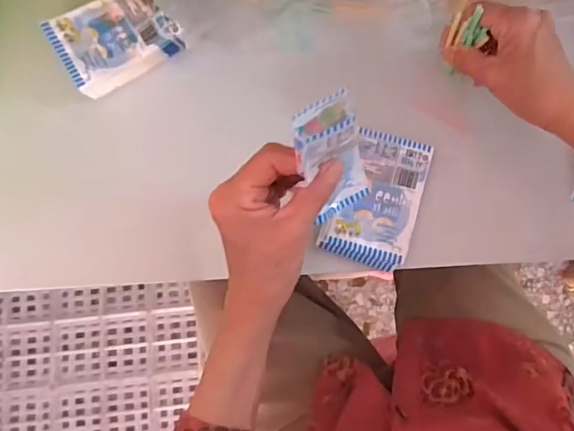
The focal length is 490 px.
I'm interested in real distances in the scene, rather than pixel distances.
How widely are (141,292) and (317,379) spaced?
367mm

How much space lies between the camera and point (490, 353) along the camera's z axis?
0.472 metres

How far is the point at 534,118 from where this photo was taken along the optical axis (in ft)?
1.111

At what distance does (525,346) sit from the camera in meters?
0.463

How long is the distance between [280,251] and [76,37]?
0.273 meters

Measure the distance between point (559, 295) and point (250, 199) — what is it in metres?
0.923

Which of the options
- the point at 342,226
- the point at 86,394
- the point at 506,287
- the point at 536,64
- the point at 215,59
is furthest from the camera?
the point at 86,394

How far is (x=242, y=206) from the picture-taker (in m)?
0.325

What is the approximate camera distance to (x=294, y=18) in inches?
17.41

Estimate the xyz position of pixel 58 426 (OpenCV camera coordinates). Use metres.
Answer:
(-0.317, 0.302, 0.795)

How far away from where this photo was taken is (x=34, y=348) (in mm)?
814

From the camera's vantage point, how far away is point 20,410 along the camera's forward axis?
0.802 m

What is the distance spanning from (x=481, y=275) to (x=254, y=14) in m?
0.350

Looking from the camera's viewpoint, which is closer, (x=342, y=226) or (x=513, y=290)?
(x=342, y=226)

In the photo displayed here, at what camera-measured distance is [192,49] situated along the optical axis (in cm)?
45.7

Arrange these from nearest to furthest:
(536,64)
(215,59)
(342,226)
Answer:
1. (536,64)
2. (342,226)
3. (215,59)

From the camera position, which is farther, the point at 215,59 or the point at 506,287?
the point at 506,287

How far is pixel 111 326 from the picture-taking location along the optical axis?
2.623ft

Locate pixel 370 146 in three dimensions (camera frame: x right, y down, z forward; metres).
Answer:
(0.073, -0.059, 0.415)

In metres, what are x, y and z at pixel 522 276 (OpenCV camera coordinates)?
(0.513, 0.134, 1.007)

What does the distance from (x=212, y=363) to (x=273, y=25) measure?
11.36 inches

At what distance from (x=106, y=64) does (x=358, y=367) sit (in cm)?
37.2

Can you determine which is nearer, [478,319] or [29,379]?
[478,319]
